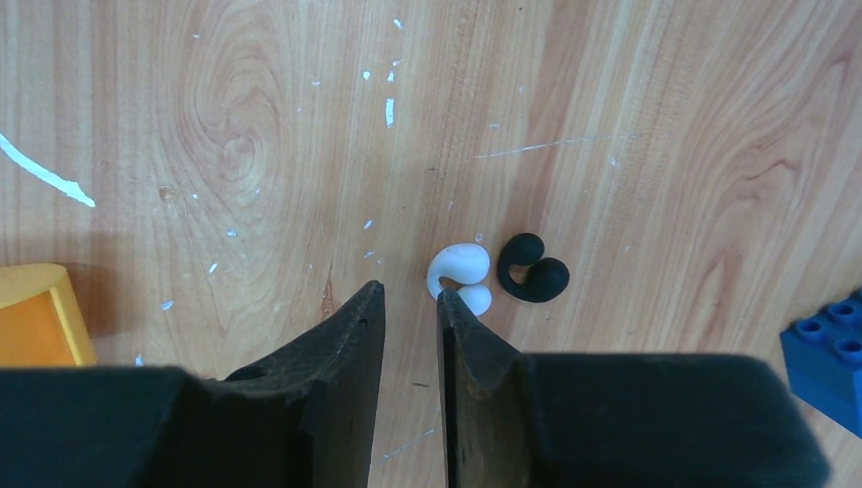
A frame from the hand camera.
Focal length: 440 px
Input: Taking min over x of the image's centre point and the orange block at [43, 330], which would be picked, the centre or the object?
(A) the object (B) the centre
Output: (A)
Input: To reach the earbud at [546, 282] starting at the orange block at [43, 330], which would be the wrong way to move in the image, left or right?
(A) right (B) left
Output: (B)
